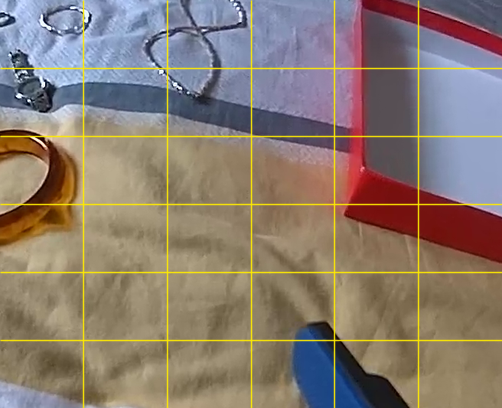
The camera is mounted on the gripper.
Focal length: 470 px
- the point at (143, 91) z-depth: 0.286 m
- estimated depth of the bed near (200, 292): 0.210 m
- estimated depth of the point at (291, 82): 0.324 m
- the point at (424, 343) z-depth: 0.215 m
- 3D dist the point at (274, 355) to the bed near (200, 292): 0.044 m
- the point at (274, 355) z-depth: 0.202 m
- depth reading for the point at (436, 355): 0.213 m
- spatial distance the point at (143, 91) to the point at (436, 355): 0.228 m
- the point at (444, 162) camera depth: 0.306 m
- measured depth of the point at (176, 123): 0.273 m
